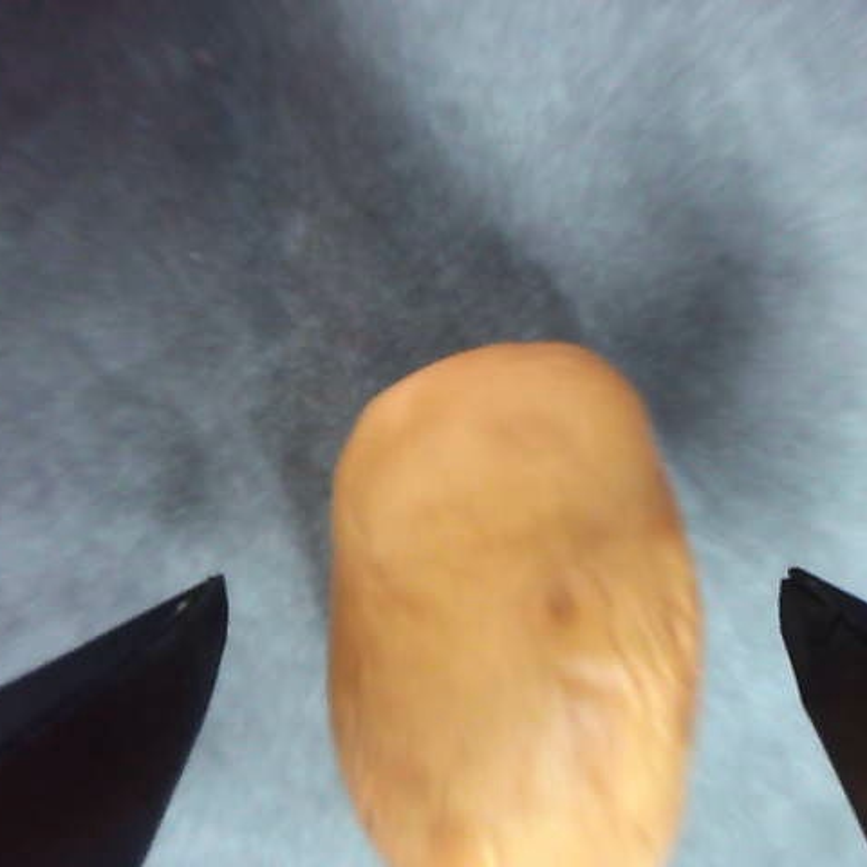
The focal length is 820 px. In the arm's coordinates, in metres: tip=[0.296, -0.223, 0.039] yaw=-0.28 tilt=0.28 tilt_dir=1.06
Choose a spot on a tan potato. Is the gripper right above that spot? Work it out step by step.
Tan potato: pixel (515, 636)
Going straight down, the gripper lands at: (506, 600)
Error right in the image ≈ -0.001 m
Error up in the image ≈ 0.002 m
Image right, in the arm's axes = (cos(yaw), sin(yaw)) = (cos(-0.28), sin(-0.28)) = (0.961, -0.276)
Image up, in the arm's axes = (-sin(yaw), cos(yaw)) = (0.276, 0.961)
Move = error right · image right + error up · image up = -0.001 · (0.961, -0.276) + 0.002 · (0.276, 0.961) = (0.000, 0.002) m
New position = tip + move = (0.296, -0.223) + (0.000, 0.002) = (0.296, -0.221) m
Distance to move = √(0.000² + 0.002²) = 0.002 m
Lined up (within 0.02 m)? 0.002 < 0.02, so yes
